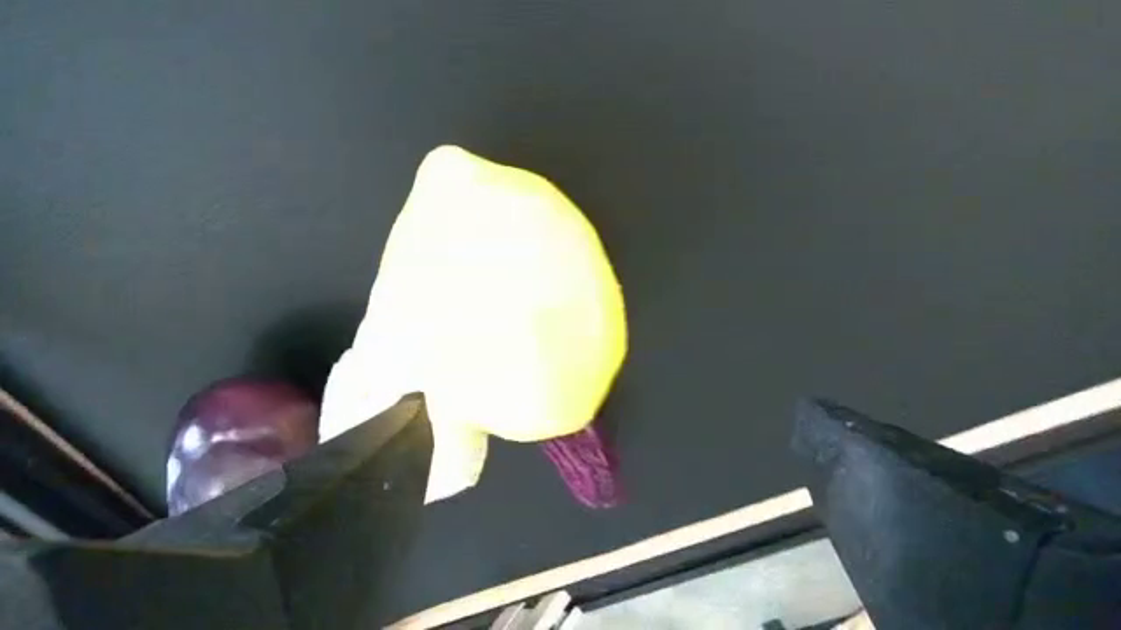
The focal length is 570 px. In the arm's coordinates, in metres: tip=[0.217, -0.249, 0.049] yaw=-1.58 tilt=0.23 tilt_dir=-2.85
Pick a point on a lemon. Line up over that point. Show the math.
Lemon: at (500, 324)
Where the gripper would land: (585, 267)
Gap right in the image ≈ -0.022 m
Gap up in the image ≈ 0.012 m (measured parallel to the ground, though from here the point appears below the landing spot)
Image right, in the arm's axes = (cos(yaw), sin(yaw)) = (cos(-1.58), sin(-1.58)) = (-0.009, -1.000)
Image up, in the arm's axes = (-sin(yaw), cos(yaw)) = (1.000, -0.009)
Move = gap right · image right + gap up · image up = -0.022 · (-0.009, -1.000) + 0.012 · (1.000, -0.009) = (0.012, 0.022) m
New position = tip + move = (0.217, -0.249) + (0.012, 0.022) = (0.229, -0.227) m
Distance to move = √(0.012² + 0.022²) = 0.025 m
Lined up already (within 0.02 m)? 0.025 ≥ 0.02, so no
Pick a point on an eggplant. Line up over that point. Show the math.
Eggplant: at (237, 436)
Where the gripper would land: (585, 267)
Gap right in the image ≈ -0.093 m
Gap up in the image ≈ -0.027 m
Image right, in the arm's axes = (cos(yaw), sin(yaw)) = (cos(-1.58), sin(-1.58)) = (-0.009, -1.000)
Image up, in the arm's axes = (-sin(yaw), cos(yaw)) = (1.000, -0.009)
Move = gap right · image right + gap up · image up = -0.093 · (-0.009, -1.000) + (-0.027) · (1.000, -0.009) = (-0.026, 0.093) m
New position = tip + move = (0.217, -0.249) + (-0.026, 0.093) = (0.191, -0.156) m
Distance to move = √((-0.026)² + 0.093²) = 0.097 m
Lined up already (within 0.02 m)? 0.097 ≥ 0.02, so no
